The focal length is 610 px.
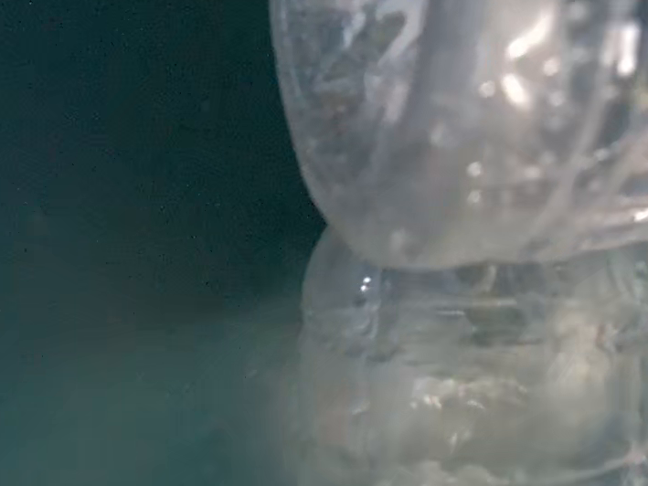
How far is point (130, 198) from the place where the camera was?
142 millimetres

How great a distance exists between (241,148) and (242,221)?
0.01 metres

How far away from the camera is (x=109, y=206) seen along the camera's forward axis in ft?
0.47

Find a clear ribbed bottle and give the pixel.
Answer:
(484, 449)

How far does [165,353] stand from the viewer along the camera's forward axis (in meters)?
0.15

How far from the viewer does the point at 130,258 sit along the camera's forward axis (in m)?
0.15

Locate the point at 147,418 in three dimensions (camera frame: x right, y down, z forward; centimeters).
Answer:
(-3.7, 3.6, 15.7)

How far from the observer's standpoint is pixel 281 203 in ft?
0.45

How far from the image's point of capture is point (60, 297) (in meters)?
0.15

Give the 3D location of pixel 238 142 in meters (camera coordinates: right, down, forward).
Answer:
(-0.017, -0.020, 0.135)

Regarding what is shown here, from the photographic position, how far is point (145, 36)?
0.13 meters

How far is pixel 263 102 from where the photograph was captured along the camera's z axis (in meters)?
0.13

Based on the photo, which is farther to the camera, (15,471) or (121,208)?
(15,471)

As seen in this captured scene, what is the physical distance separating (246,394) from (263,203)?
0.139 ft

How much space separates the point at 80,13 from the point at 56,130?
2.3 cm

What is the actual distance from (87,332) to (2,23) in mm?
62
